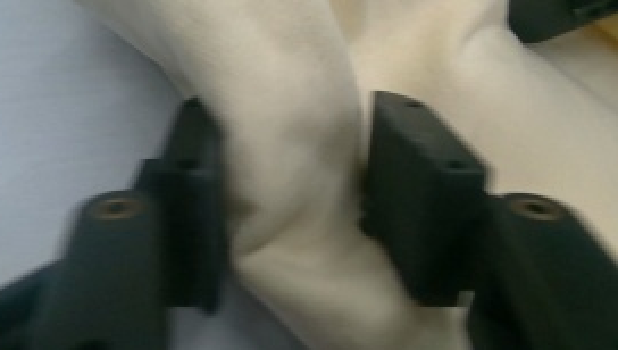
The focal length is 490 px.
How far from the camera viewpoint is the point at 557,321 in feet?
0.191

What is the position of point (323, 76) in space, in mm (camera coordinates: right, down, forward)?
(3, -20, 102)

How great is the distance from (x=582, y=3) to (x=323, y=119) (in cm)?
7.4

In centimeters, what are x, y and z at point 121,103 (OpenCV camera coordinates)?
(-4.0, -1.5, 10.1)

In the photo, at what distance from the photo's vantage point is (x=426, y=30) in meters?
0.139

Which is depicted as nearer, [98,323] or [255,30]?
[98,323]

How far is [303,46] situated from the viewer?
10.0cm

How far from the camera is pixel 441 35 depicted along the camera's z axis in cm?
14.0

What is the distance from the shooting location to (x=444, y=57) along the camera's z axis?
14.2 centimetres

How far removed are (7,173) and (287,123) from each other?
56mm

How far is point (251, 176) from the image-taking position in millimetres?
96

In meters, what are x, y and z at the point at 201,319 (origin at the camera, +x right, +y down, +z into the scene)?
(-0.021, 0.029, 0.096)

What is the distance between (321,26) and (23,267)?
0.075 metres

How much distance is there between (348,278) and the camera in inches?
3.90

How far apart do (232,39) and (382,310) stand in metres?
0.060

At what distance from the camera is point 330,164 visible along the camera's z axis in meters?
0.104

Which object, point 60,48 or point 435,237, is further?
point 60,48

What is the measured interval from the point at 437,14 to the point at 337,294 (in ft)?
0.278

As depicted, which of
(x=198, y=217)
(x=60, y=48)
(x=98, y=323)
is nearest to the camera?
(x=98, y=323)

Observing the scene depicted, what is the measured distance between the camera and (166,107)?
0.338 feet

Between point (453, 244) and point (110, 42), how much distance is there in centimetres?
8.1

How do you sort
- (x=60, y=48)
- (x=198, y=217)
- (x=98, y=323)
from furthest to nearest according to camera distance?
(x=60, y=48)
(x=198, y=217)
(x=98, y=323)
